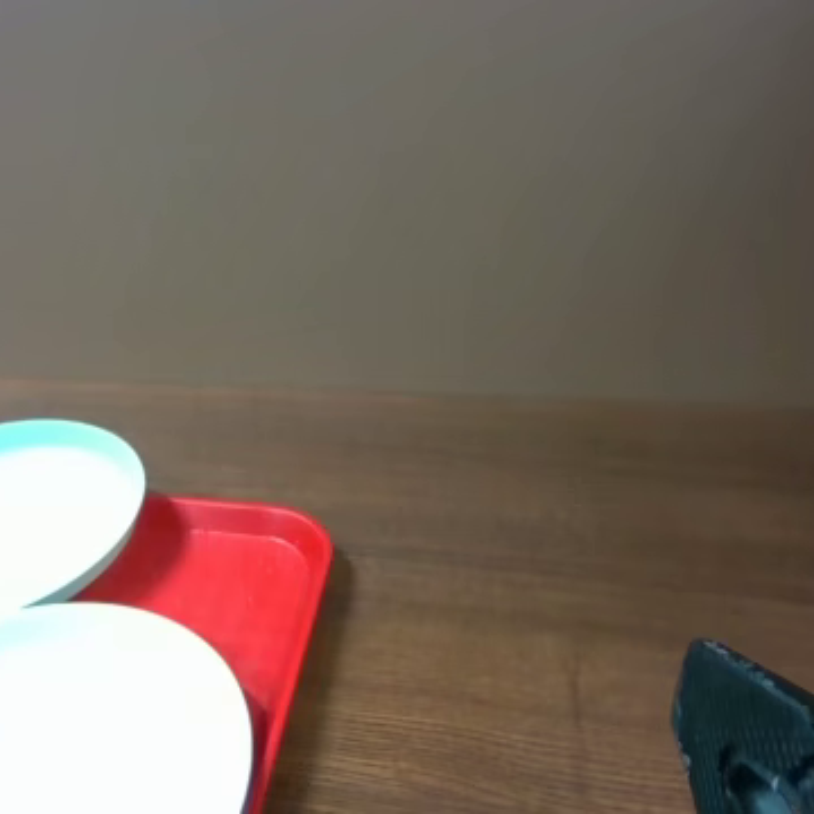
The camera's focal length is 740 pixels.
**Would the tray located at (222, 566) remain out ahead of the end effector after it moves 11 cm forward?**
Yep

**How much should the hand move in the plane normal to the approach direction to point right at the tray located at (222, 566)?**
Shift 5.9 cm left and 18.3 cm down.

